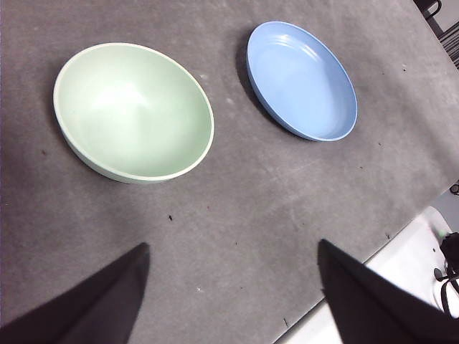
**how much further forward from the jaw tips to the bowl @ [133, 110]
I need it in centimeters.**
It's 22.9 cm.

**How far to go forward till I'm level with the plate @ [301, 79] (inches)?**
16.3 in or so.

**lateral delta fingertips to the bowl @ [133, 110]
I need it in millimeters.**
Looks like 105 mm to the left.

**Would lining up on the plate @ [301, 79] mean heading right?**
yes

